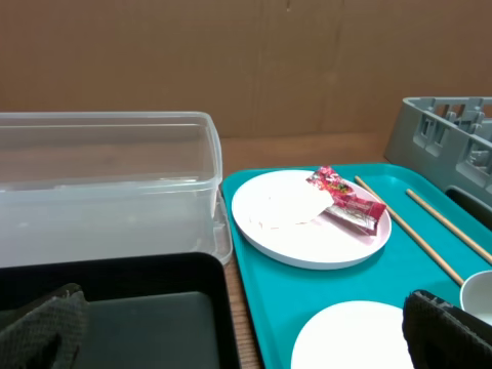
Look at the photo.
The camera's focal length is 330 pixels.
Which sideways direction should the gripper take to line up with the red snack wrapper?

Right

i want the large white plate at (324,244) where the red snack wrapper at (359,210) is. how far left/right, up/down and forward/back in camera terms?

Right 41 mm, then up 37 mm, then forward 8 mm

